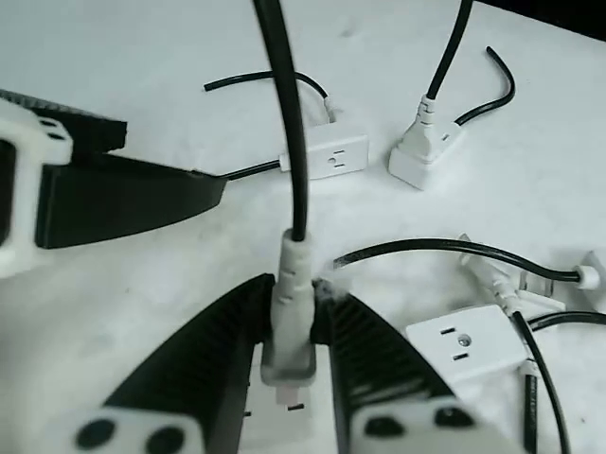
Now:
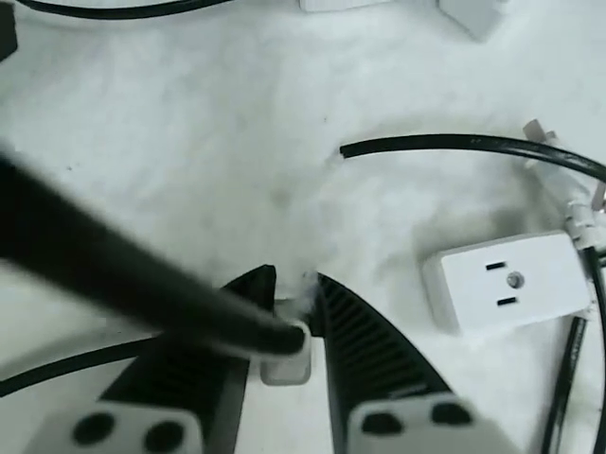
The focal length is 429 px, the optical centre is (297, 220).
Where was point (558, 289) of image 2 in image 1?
[498, 346]
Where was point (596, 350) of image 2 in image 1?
[550, 404]
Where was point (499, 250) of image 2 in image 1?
[448, 319]
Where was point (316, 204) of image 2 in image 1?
hidden
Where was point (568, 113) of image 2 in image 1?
[493, 231]
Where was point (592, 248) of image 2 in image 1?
[518, 313]
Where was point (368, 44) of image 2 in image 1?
[343, 197]
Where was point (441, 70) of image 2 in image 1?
[396, 210]
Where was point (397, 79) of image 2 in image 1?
[366, 218]
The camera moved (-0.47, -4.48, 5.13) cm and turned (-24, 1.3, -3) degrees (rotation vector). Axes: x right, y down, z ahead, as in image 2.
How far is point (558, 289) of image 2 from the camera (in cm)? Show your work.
Same point in image 1: (498, 346)
Lens distortion: small
Corrected for the turn = (498, 346) rotated by (24, -1.3, 3) degrees = (477, 172)
Parallax in y = 172 − 289 = -117 px
Pixels from centre = 172 − 220 = -48 px
Depth = (focal length × move down − pixels from centre × move ahead) ÷ parallax = (429 × (-4.48) − (-48) × 5.13) ÷ (-117) = (-1921.92 − (-246.24)) ÷ (-117) = -1675.68 ÷ (-117) = 14.3 cm
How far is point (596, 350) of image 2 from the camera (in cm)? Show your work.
Same point in image 1: (550, 404)
Lens distortion: small
Corrected for the turn = (550, 404) rotated by (24, -1.3, 3) degrees = (512, 224)
Parallax in y = 224 − 350 = -126 px
Pixels from centre = 224 − 220 = 4 px
Depth = (focal length × move down − pixels from centre × move ahead) ÷ parallax = (429 × (-4.48) − 4 × 5.13) ÷ (-126) = (-1921.92 − 20.52) ÷ (-126) = -1942.44 ÷ (-126) = 15.4 cm
